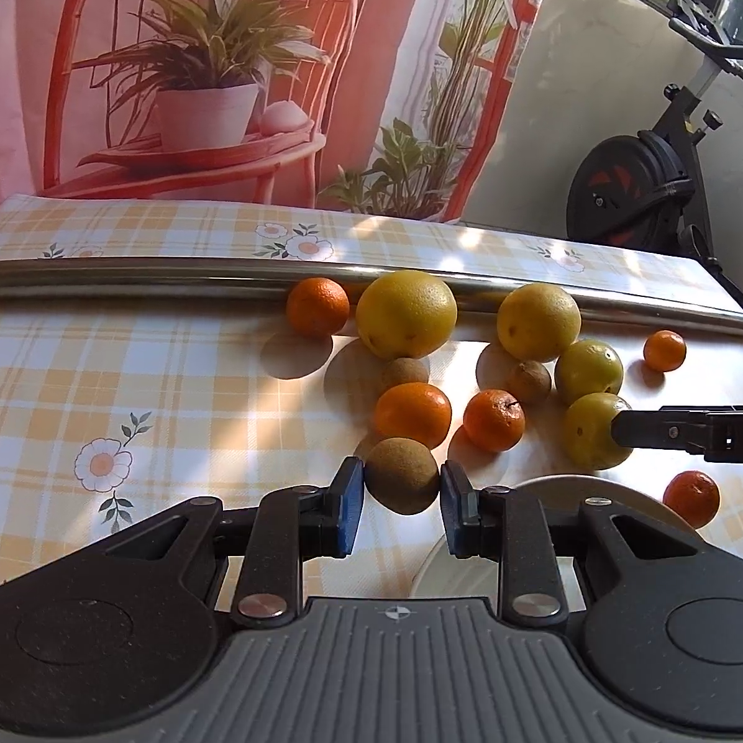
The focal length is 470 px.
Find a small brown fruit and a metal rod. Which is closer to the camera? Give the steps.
Small brown fruit: pixel (402, 469), depth ≈ 13.5 cm
Metal rod: pixel (33, 279), depth ≈ 23.2 cm
Compare the depths: 13.5 < 23.2
Answer: small brown fruit
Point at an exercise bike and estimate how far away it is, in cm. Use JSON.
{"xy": [637, 192], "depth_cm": 112.3}
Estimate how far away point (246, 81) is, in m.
0.48
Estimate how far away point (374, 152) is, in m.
0.76
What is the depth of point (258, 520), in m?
0.09
